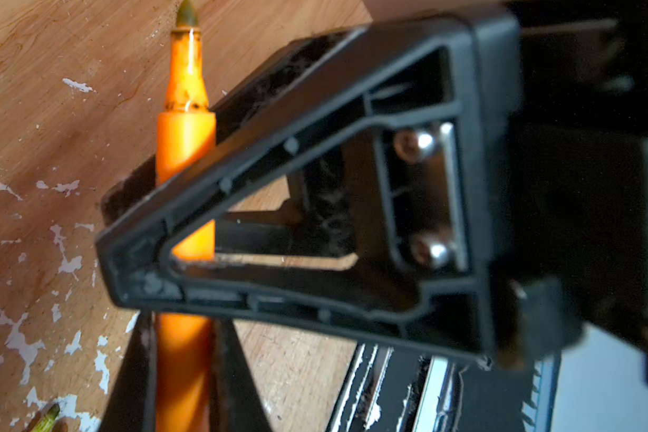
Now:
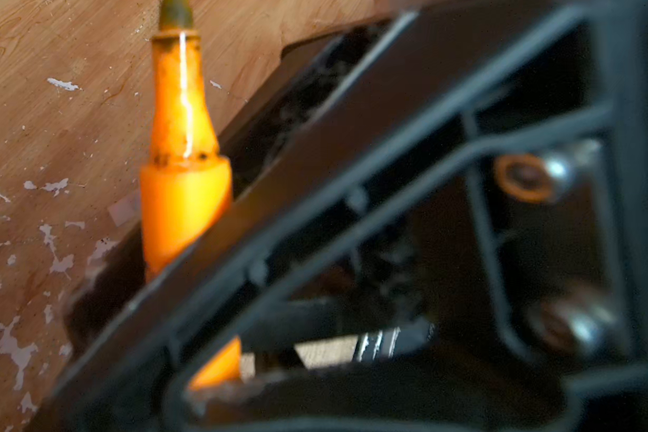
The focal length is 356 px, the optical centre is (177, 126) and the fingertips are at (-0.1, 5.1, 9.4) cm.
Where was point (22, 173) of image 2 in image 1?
[35, 173]
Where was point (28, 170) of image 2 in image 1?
[40, 169]
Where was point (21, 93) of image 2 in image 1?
[36, 92]
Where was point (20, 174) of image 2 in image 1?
[33, 173]
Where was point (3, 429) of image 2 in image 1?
[9, 421]
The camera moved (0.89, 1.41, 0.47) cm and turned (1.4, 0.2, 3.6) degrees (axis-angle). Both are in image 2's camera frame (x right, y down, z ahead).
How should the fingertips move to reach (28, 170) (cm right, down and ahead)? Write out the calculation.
In image 1: (40, 169)
Lens distortion: small
Corrected for the turn = (40, 169) rotated by (-1.4, -0.2, -3.6) degrees = (41, 187)
Disparity in y = 187 - 170 = 17 px
Pixels from centre = 187 - 126 = 61 px
Depth = (focal length * move down - pixels from centre * move ahead) / disparity = (356 * 1.41 - 61 * 0.47) / 17 = (501.96 - 28.67) / 17 = 473.29 / 17 = 27.8 cm
Right of the camera: about -11.7 cm
Down from the camera: about 3.2 cm
Offset = (right, down, depth) - fingertips = (-11.7, 3.2, 27.8) - (-0.1, 5.1, 9.4) = (-11.6, -1.9, 18.4) cm
Between the fingers? no
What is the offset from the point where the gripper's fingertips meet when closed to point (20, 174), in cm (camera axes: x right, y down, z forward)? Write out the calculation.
In image 1: (33, 173)
Lens distortion: small
Corrected for the turn = (33, 173) rotated by (-1.4, -0.2, -3.6) degrees = (35, 191)
Disparity in y = 191 - 174 = 17 px
Pixels from centre = 191 - 126 = 65 px
Depth = (focal length * move down - pixels from centre * move ahead) / disparity = (356 * 1.41 - 65 * 0.47) / 17 = (501.96 - 30.55) / 17 = 471.41 / 17 = 27.7 cm
Right of the camera: about -12.2 cm
Down from the camera: about 3.5 cm
Offset = (right, down, depth) - fingertips = (-12.2, 3.5, 27.7) - (-0.1, 5.1, 9.4) = (-12.1, -1.6, 18.3) cm
Between the fingers? no
